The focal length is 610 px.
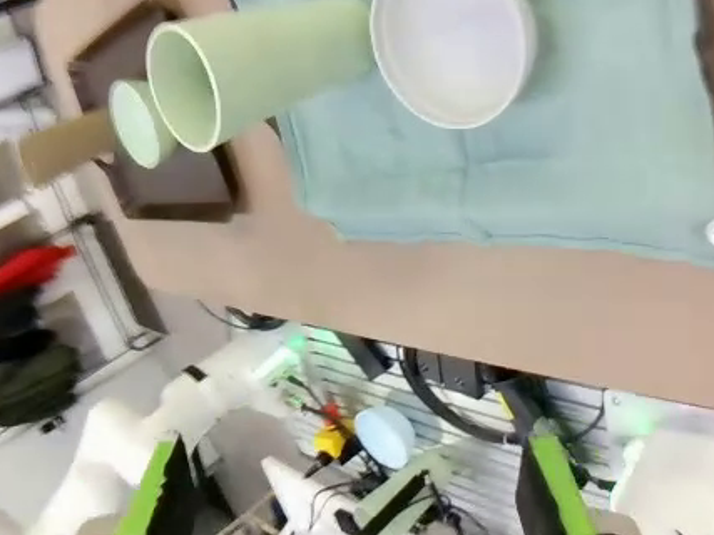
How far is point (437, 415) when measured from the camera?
88.5cm

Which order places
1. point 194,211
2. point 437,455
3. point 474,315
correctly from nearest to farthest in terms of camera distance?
point 474,315 < point 194,211 < point 437,455

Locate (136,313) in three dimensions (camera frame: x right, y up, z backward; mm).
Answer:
(-1642, -336, -4305)

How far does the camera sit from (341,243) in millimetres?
620

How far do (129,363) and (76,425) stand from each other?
2.119 feet

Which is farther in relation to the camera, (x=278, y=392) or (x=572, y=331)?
(x=278, y=392)

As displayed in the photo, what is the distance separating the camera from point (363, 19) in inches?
17.12

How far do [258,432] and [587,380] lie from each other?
343.0cm

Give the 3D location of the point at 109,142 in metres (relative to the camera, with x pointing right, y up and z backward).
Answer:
(-0.370, 0.189, -0.846)

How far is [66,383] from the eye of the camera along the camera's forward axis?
3954mm

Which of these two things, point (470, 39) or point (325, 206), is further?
point (325, 206)

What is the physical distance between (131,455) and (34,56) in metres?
3.750

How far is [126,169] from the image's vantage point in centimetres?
94.6

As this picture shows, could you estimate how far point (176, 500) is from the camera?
121 millimetres

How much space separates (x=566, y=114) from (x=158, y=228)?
2.503 ft

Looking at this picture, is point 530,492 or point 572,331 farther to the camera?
point 572,331

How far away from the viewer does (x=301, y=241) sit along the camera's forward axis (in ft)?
2.219

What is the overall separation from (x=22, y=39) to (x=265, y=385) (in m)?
3.784

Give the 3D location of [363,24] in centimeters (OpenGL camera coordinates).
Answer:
(0.6, 18.5, -43.5)

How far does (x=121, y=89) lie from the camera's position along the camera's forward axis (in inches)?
27.64

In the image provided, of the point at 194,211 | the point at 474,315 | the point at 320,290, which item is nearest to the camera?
the point at 474,315

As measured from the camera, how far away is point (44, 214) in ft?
12.812

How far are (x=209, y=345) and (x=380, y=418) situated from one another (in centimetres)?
279.4
